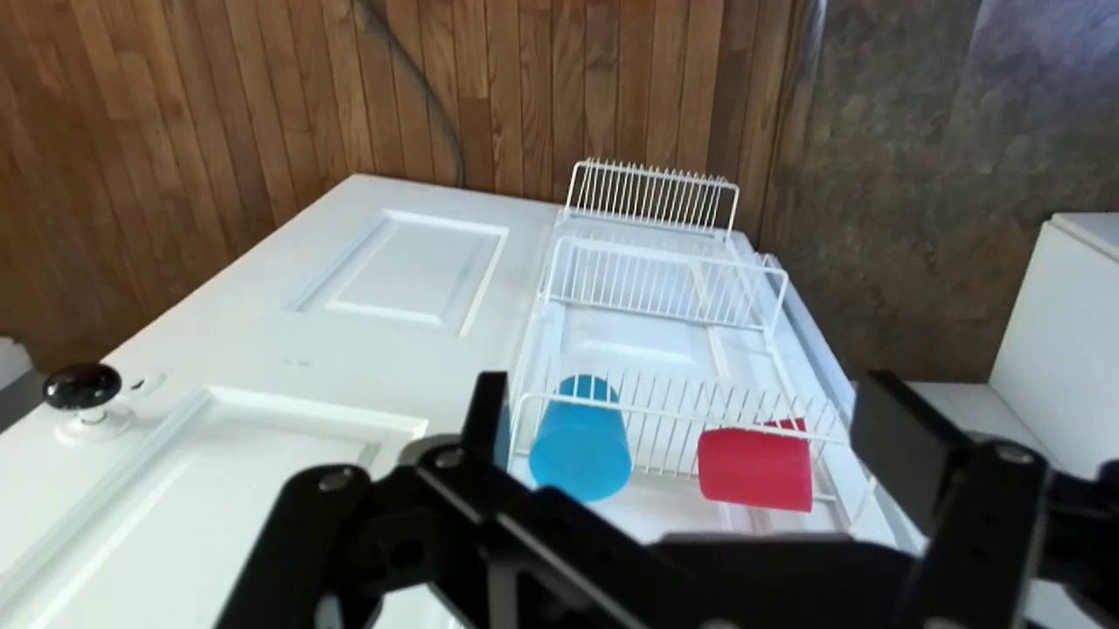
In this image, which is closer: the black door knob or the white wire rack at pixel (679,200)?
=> black door knob
